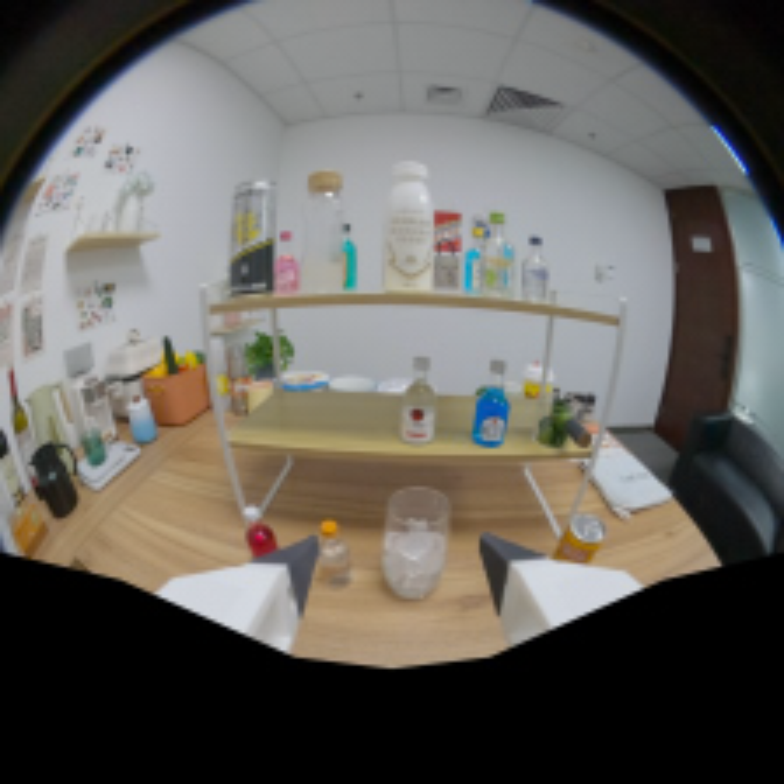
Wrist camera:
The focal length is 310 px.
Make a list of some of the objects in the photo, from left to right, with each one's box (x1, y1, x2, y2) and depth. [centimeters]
orange box: [144, 364, 210, 427], 68.0 cm
two-tier wooden shelf rack: [200, 280, 626, 514], 39.3 cm
black and silver can: [228, 182, 276, 294], 26.7 cm
red bottle: [245, 508, 276, 556], 30.9 cm
glass jar with cork lid: [301, 172, 343, 294], 26.9 cm
small bottle with orange cap: [318, 518, 350, 588], 30.0 cm
white bottle: [382, 161, 434, 290], 27.7 cm
clear glass with ice: [382, 486, 452, 598], 32.8 cm
white bottle: [399, 357, 438, 444], 33.4 cm
blue liquor bottle: [472, 360, 511, 448], 32.9 cm
clear liquor bottle: [483, 214, 514, 298], 27.7 cm
white bottle: [522, 238, 550, 301], 36.8 cm
yellow beverage can: [553, 514, 606, 564], 26.5 cm

